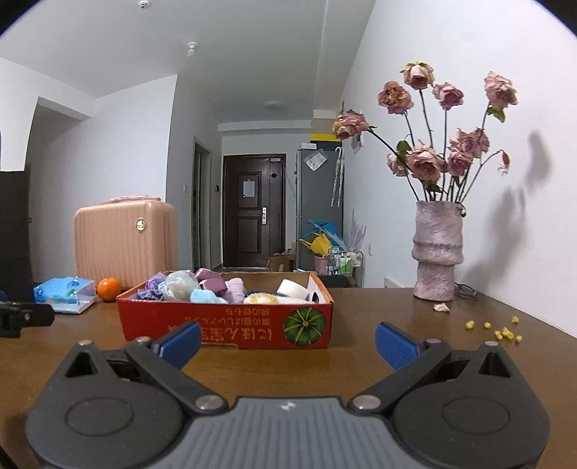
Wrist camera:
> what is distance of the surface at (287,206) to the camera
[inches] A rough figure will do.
Its depth is about 190 inches.
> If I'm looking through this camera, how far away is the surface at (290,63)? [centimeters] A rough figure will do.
Roughly 239 centimeters from the viewpoint.
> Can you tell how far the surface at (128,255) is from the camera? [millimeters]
Approximately 588 millimeters.
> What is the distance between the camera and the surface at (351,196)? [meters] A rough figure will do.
Approximately 2.62 meters.
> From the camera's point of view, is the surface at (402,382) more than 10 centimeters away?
no
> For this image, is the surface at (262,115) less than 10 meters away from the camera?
yes
